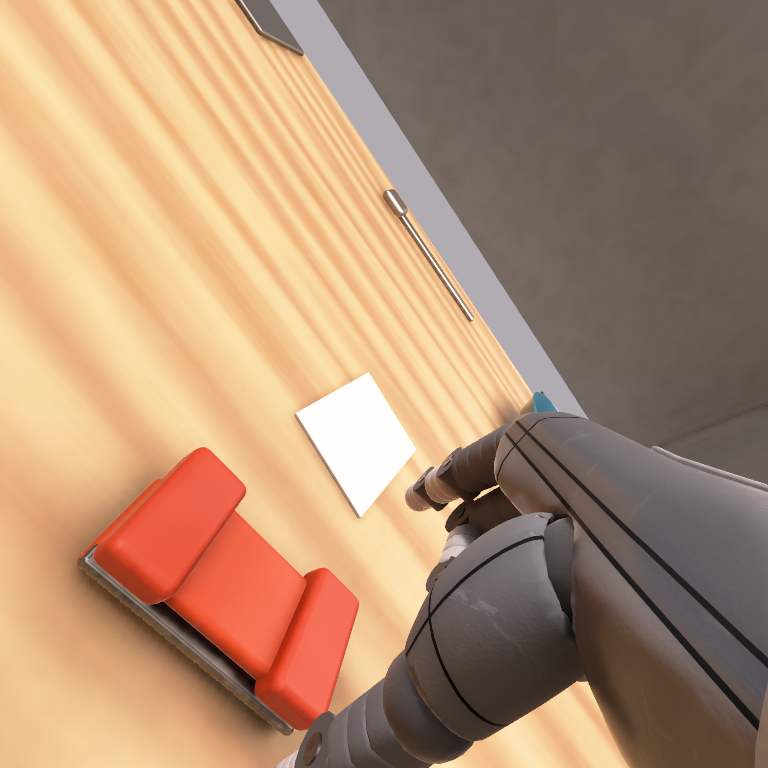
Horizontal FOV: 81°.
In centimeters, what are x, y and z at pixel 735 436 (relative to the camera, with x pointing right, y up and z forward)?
(444.0, -66.3, 562.6)

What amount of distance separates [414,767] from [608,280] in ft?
20.864

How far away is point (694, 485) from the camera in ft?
0.201

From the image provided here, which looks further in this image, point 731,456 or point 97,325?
point 731,456

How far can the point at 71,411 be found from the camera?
159mm

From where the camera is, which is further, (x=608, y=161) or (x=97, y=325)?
(x=608, y=161)

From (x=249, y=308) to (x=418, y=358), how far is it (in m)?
0.207

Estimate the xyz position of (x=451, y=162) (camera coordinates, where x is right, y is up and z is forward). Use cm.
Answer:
(83.7, 274.7, 552.5)

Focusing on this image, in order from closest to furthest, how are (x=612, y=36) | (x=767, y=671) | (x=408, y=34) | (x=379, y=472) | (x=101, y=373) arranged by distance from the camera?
(x=767, y=671) → (x=101, y=373) → (x=379, y=472) → (x=612, y=36) → (x=408, y=34)

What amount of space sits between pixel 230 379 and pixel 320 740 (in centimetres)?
16.8

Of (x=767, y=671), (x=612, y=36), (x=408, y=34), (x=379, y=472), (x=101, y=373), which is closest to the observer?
(x=767, y=671)

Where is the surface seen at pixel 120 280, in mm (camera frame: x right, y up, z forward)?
(-120, 47, 203)

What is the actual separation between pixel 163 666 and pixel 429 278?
53.2cm

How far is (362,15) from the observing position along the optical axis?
513.3 cm

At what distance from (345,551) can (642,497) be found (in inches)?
7.65

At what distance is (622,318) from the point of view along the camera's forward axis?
18.882 feet

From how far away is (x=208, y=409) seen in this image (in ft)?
0.681

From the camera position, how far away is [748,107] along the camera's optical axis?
458.3cm

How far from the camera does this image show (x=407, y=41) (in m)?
5.122

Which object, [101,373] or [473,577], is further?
[101,373]

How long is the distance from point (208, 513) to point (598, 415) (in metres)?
6.988

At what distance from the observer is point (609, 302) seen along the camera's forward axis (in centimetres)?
571.6

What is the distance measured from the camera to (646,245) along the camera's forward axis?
5.341 metres
